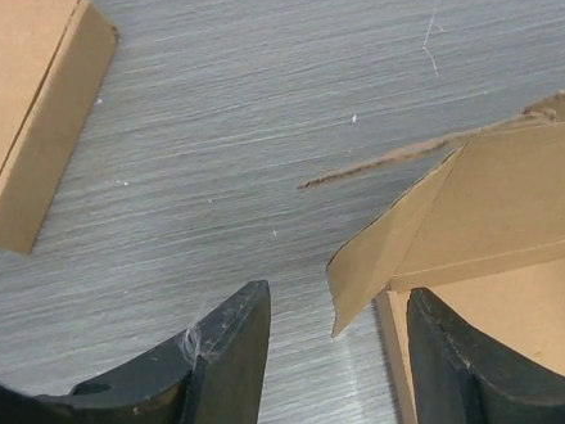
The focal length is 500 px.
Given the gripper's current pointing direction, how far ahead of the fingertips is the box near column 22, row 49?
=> 22.4 cm
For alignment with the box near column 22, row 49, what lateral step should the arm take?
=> left by 21.3 cm
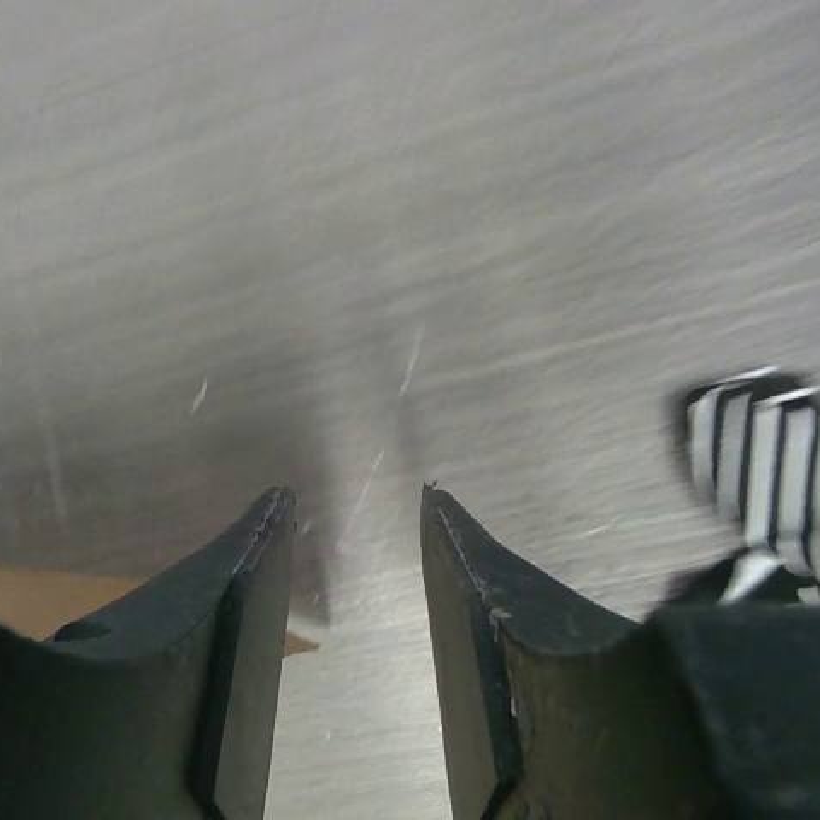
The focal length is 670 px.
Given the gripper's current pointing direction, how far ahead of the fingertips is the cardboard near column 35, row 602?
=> 4.7 cm
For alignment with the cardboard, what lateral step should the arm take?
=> left by 14.5 cm
